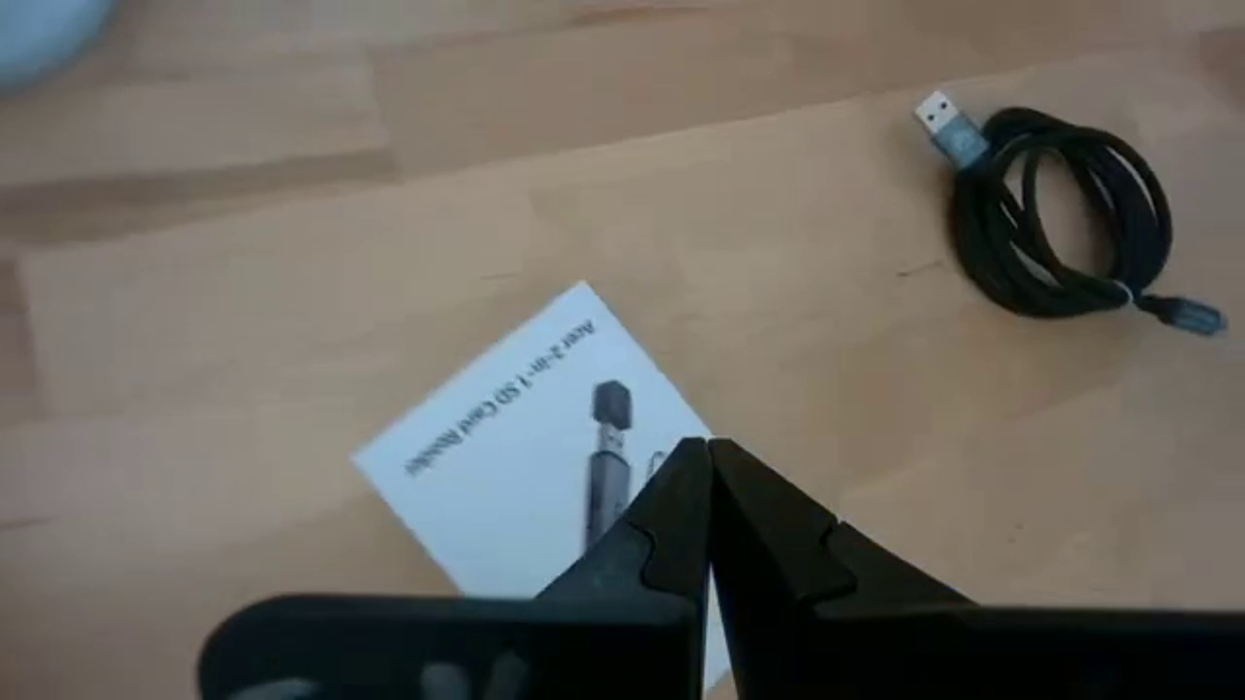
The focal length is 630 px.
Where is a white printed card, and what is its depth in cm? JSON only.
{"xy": [510, 446], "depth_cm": 18.0}
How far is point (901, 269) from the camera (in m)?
0.244
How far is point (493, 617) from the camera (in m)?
0.035
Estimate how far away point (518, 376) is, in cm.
18.4
